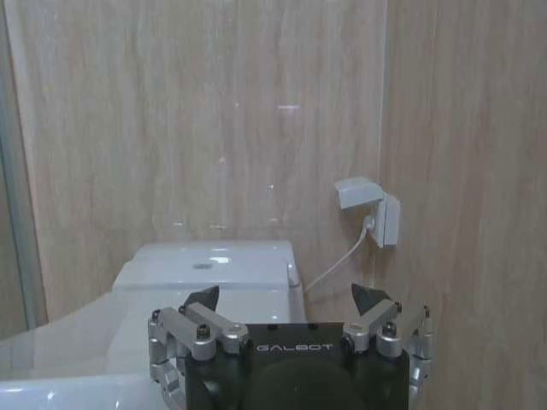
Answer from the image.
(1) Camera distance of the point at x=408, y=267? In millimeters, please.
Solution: approx. 665 mm
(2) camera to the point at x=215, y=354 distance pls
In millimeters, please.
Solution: approx. 132 mm
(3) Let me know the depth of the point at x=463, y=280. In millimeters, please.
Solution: approx. 470 mm
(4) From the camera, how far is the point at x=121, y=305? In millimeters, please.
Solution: approx. 538 mm
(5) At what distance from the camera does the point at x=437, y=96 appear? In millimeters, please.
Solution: approx. 548 mm
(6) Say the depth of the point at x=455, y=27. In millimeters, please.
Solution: approx. 493 mm
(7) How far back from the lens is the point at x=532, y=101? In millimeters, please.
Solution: approx. 348 mm
